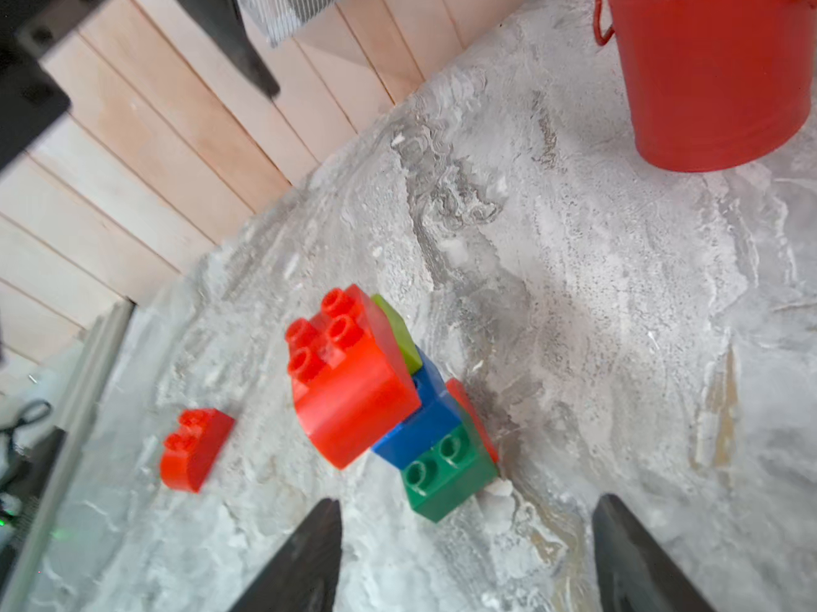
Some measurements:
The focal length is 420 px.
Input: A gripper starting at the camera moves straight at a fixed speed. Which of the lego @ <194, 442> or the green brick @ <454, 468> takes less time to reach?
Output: the green brick
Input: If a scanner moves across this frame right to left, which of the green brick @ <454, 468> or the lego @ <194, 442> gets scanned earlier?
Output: the green brick
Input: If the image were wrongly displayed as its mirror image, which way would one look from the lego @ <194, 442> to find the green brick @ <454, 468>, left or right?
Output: left
